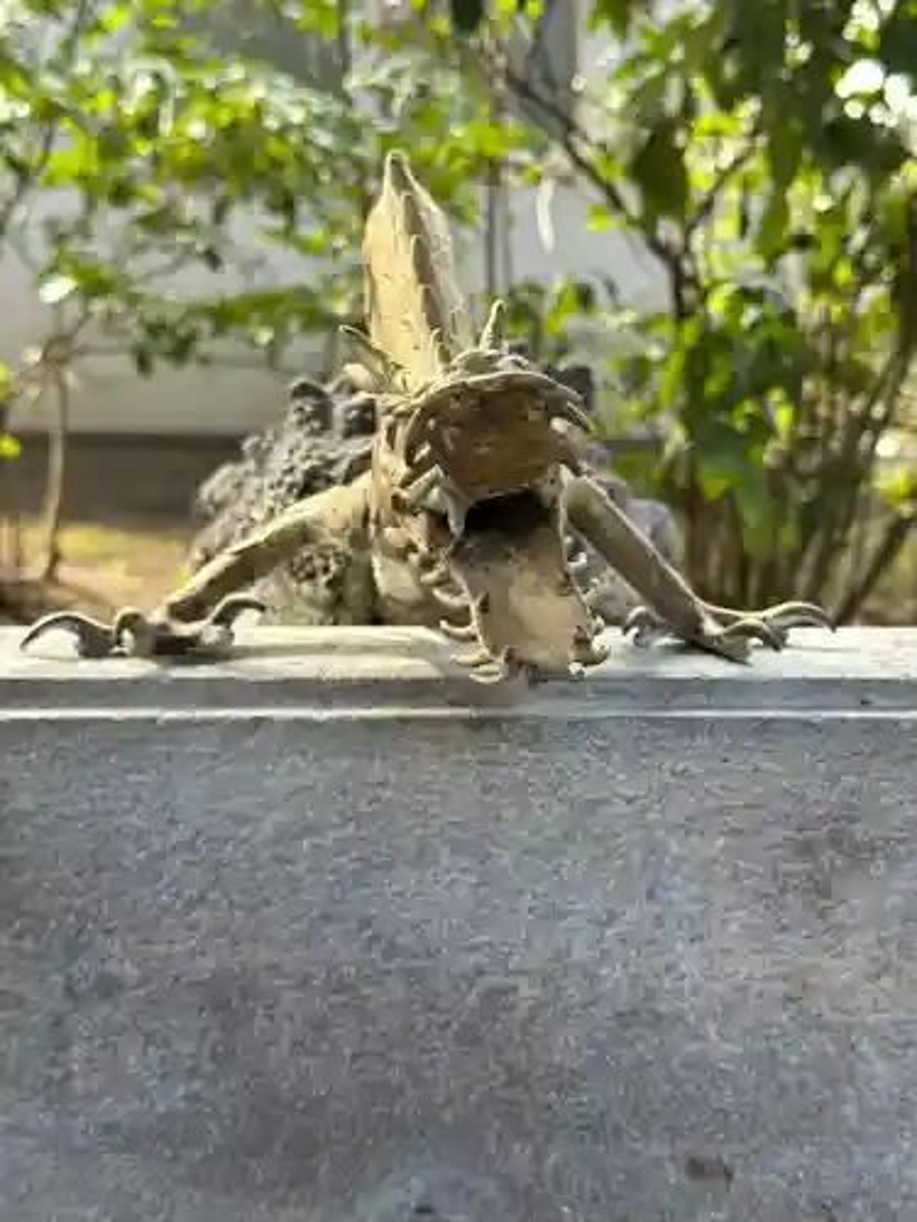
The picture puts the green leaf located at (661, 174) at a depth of 5.9 feet.
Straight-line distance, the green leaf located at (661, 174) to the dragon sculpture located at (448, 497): 2.3 feet.
